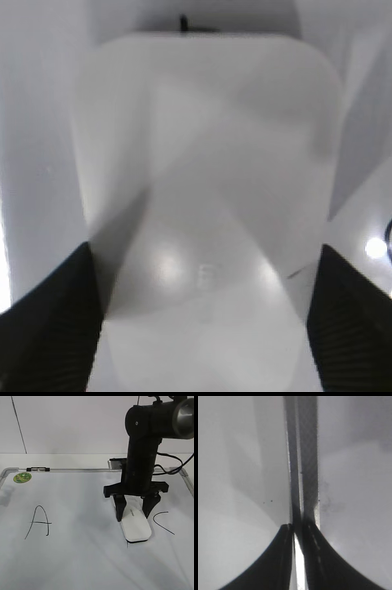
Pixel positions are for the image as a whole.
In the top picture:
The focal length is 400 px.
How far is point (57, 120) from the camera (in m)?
0.120
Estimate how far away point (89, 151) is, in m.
0.095
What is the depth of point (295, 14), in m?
0.099
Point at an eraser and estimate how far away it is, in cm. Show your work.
Position in the image: (206, 163)
Edge pixels: (84, 212), (327, 212)
Size in the image = 327 - 84 = 243 px
True size ≈ 6.1 cm
Depth = focal length · true size / size in the image = 400 · 6.1 / 243 = 10.0 cm
